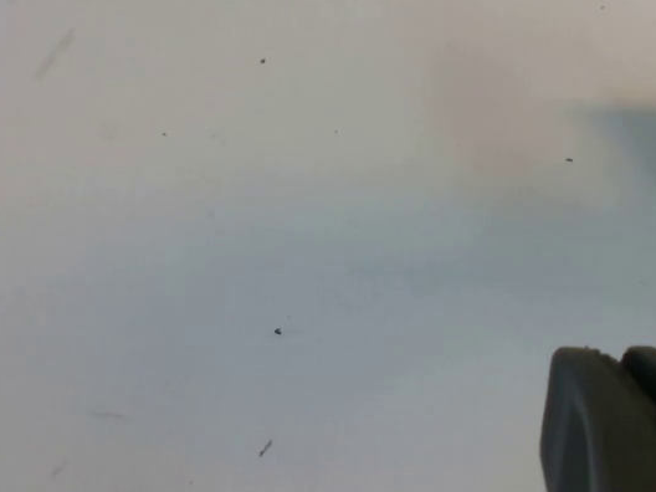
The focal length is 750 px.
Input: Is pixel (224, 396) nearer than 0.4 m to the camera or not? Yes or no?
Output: yes
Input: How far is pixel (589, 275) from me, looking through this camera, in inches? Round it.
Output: 13 in
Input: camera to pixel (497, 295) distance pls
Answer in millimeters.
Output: 316 mm
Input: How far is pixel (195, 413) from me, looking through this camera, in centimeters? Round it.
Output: 29 cm
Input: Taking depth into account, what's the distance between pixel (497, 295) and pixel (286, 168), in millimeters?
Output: 137 mm
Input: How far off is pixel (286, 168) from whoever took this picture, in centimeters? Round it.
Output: 40 cm
